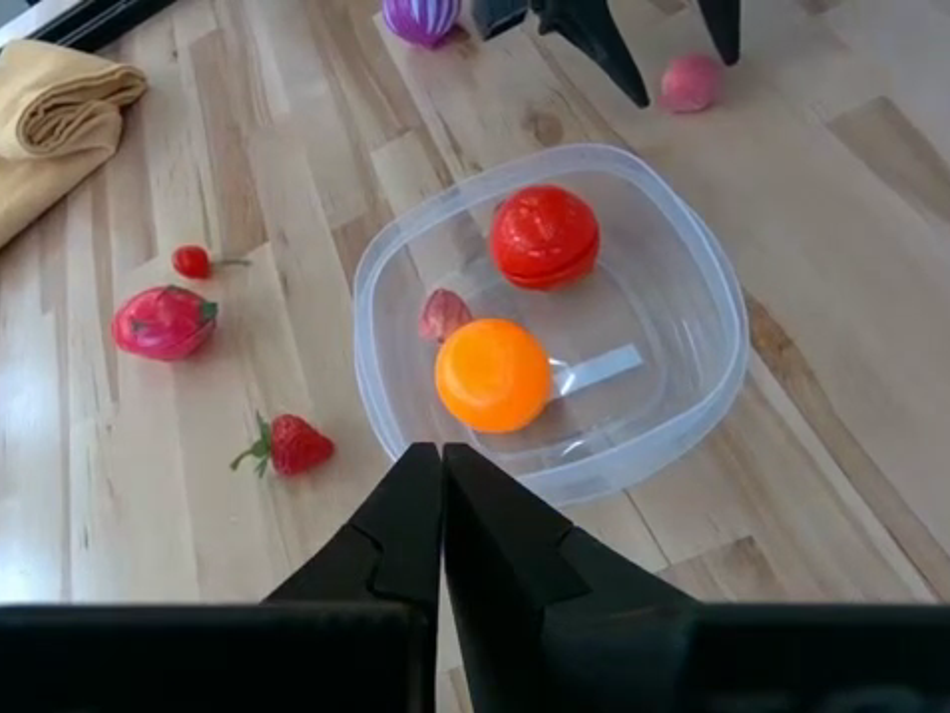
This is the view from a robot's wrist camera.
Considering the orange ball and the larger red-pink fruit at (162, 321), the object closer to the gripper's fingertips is the orange ball.
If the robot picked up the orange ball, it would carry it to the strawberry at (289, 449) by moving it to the left in the frame.
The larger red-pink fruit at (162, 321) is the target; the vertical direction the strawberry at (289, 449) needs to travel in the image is up.
